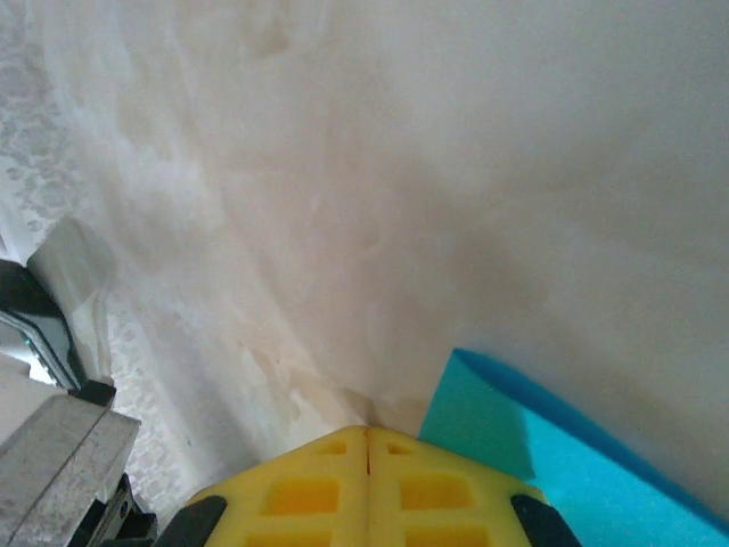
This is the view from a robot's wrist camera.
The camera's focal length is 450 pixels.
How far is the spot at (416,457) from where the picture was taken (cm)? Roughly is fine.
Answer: Maybe 8 centimetres.
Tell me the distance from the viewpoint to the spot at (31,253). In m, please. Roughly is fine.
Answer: 0.35 metres or so.
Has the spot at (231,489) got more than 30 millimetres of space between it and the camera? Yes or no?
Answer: Yes
